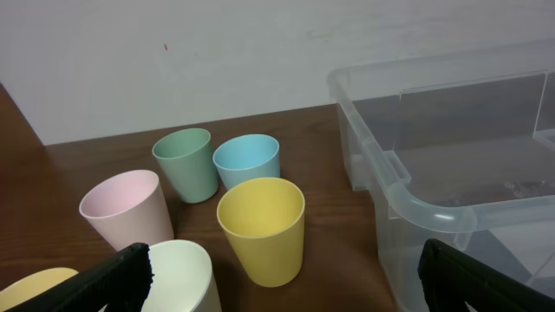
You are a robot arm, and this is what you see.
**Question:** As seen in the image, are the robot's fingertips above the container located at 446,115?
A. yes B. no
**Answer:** B

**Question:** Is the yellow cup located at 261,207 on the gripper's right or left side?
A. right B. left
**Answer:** B

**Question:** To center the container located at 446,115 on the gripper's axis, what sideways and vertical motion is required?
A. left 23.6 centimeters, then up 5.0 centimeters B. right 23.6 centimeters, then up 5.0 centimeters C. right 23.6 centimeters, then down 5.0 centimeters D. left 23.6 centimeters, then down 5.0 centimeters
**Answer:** C

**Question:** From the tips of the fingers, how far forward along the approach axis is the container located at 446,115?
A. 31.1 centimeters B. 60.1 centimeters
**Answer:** A

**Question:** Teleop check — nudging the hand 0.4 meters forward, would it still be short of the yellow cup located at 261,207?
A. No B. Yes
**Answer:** A

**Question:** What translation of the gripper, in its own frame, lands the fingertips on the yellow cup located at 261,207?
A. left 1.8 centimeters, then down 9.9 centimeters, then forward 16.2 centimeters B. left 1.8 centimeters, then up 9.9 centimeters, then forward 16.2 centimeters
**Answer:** A

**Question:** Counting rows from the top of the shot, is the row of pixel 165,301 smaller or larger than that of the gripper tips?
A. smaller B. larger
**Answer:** B

